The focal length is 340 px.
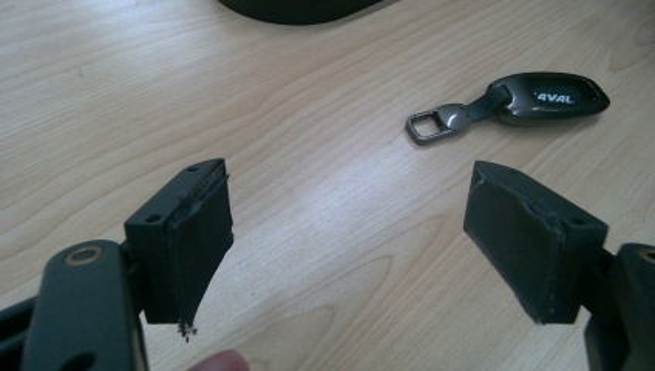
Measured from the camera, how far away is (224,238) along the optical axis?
4.16 inches

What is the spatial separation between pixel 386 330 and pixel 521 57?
23.8 cm

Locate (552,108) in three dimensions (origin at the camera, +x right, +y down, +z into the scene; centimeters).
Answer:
(14.6, -5.0, 21.6)

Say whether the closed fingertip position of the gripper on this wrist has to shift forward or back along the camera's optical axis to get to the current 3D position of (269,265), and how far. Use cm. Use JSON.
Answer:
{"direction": "forward", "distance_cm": 5.7}

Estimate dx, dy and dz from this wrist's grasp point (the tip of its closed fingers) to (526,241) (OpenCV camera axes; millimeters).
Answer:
(44, 18, -27)

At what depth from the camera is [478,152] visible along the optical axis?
0.212m

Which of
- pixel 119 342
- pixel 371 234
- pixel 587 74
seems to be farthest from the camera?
pixel 587 74

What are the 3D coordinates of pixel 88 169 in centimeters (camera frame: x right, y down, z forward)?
(-12.9, -0.9, 18.0)

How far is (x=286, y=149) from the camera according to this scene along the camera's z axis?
0.654 ft

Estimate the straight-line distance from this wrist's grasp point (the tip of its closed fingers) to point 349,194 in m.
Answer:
0.082

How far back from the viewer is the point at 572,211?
0.076 meters

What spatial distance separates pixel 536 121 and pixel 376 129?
4.13 inches

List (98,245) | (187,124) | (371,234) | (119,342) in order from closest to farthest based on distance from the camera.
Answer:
(119,342), (98,245), (371,234), (187,124)

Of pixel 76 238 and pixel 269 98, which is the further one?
pixel 269 98

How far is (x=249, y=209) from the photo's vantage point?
0.583ft

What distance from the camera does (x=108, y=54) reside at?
0.222m

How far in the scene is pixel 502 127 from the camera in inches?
8.85

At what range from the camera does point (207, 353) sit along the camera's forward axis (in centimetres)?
14.3

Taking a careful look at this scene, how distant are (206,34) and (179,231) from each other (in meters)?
0.213

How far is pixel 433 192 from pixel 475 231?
8.8 centimetres

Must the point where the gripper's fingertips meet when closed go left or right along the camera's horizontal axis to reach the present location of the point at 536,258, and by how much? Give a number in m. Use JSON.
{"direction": "right", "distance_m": 0.044}

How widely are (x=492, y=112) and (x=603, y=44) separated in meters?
0.166

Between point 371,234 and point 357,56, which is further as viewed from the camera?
point 357,56

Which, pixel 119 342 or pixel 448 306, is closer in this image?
pixel 119 342

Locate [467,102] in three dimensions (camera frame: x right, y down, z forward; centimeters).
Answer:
(9.7, -5.8, 23.3)

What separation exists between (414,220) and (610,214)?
123mm

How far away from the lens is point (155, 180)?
7.12 inches
